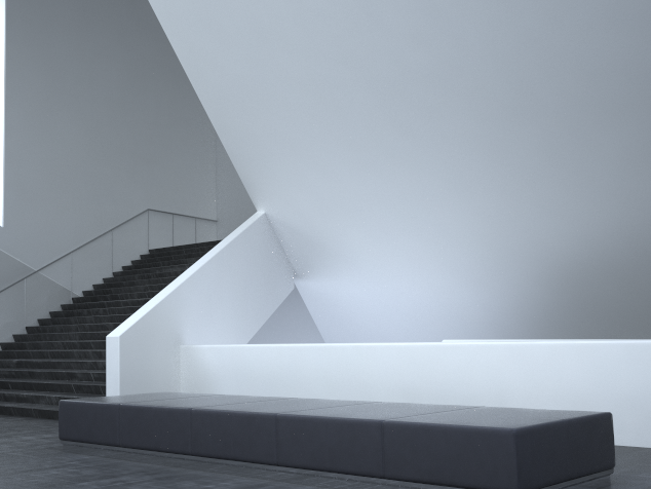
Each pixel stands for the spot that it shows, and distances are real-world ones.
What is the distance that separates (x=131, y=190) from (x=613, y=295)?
1408cm

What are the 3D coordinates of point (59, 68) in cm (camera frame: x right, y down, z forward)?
(-644, -426, 2175)

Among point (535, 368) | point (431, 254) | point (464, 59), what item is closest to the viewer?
point (535, 368)

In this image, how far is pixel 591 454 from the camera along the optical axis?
702 cm

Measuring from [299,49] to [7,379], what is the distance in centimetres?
847

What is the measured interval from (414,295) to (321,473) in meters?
10.4

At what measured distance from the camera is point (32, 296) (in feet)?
67.2

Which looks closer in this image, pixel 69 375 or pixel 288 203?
pixel 69 375

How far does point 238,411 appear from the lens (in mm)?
8125

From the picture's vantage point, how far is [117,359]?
12.9 metres

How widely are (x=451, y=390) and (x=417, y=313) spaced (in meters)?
7.05

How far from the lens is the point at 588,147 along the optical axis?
1151 centimetres

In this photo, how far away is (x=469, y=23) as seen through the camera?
1099 cm

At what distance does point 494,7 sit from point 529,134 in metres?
2.03

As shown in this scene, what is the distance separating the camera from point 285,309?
25.3 m

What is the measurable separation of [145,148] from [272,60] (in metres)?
11.3

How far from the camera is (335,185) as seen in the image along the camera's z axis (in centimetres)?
1600

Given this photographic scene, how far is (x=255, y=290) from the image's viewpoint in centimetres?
1783

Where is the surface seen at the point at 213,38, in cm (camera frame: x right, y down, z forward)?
(-181, -331, 1453)

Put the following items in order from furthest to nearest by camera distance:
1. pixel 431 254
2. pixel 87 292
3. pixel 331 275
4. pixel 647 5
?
pixel 87 292
pixel 331 275
pixel 431 254
pixel 647 5

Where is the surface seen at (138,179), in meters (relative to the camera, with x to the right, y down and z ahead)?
(-5.03, -1.75, 24.23)

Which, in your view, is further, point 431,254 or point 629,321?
point 431,254

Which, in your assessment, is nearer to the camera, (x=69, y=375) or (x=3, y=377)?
(x=69, y=375)
